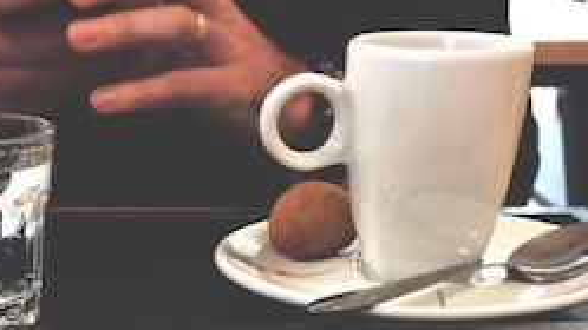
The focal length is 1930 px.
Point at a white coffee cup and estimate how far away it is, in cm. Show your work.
Position in the image: (416, 140)
Edges: (371, 274), (454, 34)
Size in the image = sqrt((454 - 371)^2 + (274 - 34)^2) = 254 px
Real size: about 9.1 cm
Depth = focal length * real size / size in the image = 1930 * 9.1 / 254 = 69.1 cm
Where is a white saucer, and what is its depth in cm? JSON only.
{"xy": [421, 305], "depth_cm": 67.0}
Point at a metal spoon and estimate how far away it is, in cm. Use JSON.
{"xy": [518, 267], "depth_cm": 69.9}
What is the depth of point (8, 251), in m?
0.683
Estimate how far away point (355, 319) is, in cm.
65.9
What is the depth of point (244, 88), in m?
0.922
